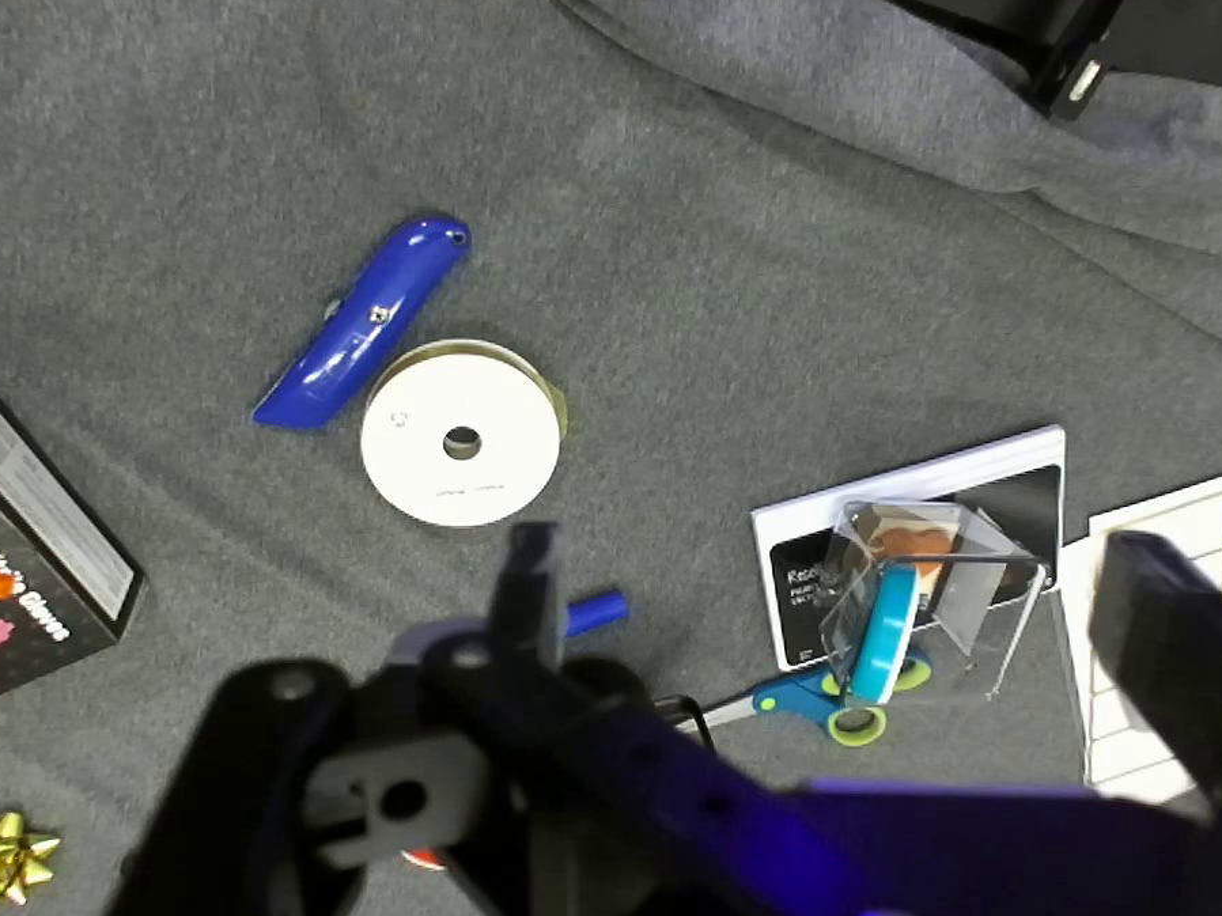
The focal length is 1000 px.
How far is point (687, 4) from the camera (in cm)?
44.6
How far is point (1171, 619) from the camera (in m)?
0.140
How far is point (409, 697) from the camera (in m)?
0.113
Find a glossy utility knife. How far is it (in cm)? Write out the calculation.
Location: (343, 360)
Endpoints: (288, 427), (448, 218)
Apparent size = √((448 − 288)² + (427 − 218)²) = 263 px
Real size ≈ 13.5 cm
Distance = focal length × real size / apparent size = 1000 × 13.5 / 263 = 51.3 cm
